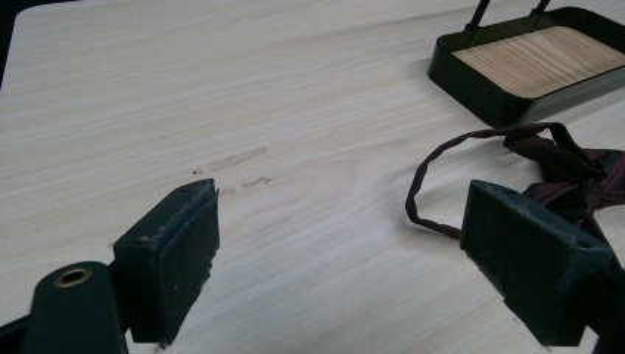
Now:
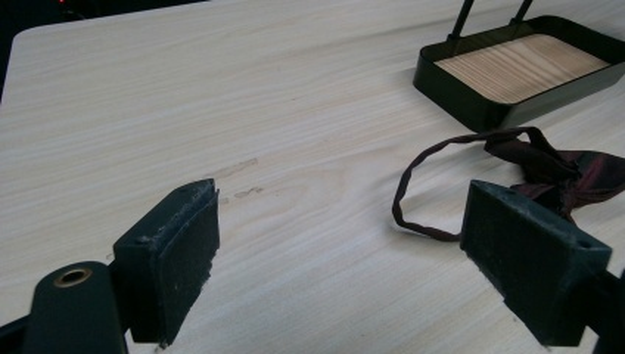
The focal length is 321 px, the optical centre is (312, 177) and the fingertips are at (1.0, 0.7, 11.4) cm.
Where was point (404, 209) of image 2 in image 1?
[418, 204]
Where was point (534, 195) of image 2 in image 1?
[555, 195]
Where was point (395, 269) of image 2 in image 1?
[408, 266]
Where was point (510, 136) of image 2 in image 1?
[533, 132]
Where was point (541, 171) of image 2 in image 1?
[563, 170]
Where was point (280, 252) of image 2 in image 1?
[288, 246]
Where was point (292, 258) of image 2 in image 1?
[300, 253]
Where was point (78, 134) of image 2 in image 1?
[82, 117]
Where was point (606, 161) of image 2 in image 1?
out of view
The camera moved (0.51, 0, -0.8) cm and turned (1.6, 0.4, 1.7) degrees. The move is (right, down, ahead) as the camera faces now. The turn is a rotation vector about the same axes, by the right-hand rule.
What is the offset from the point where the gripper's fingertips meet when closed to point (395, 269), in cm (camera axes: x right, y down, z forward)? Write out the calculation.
Match in image 1: (408, 266)
Lens distortion: small
Without the rotation = (408, 266) rotated by (-1.6, -0.4, -1.7) degrees = (409, 273)
Disparity in x = 409 - 395 = 14 px
Pixels from centre = 409 - 312 = 97 px
Depth = (focal length · move right - pixels from centre · move ahead) / disparity = (321 · 0.51 - 97 · (-0.8)) / 14 = (163.71 - (-77.6)) / 14 = 241.31 / 14 = 17.2 cm
Right of the camera = (x - centre x) · depth / focal length = (395 - 312) · 17.2 / 321 = 4.4 cm
Down from the camera = (y - centre y) · depth / focal length = (269 - 177) · 17.2 / 321 = 4.9 cm
From the fingertips = (right, down, depth) - fingertips = (4.4, 4.9, 17.2) - (1.0, 0.7, 11.4) = (3.4, 4.2, 5.8) cm
Between the fingers? no
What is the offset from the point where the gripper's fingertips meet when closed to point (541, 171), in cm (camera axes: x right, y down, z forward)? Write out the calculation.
Match in image 1: (563, 170)
Lens distortion: small
Without the rotation = (563, 170) rotated by (-1.6, -0.4, -1.7) degrees = (559, 172)
Disparity in x = 559 - 541 = 18 px
Pixels from centre = 559 - 312 = 247 px
Depth = (focal length · move right - pixels from centre · move ahead) / disparity = (321 · 0.51 - 247 · (-0.8)) / 18 = (163.71 - (-197.6)) / 18 = 361.31 / 18 = 20.1 cm
Right of the camera ≈ 14.5 cm
Down from the camera ≈ -0.3 cm
From the fingertips = (right, down, depth) - fingertips = (14.5, -0.3, 20.1) - (1.0, 0.7, 11.4) = (13.5, -1.0, 8.7) cm
Between the fingers? no
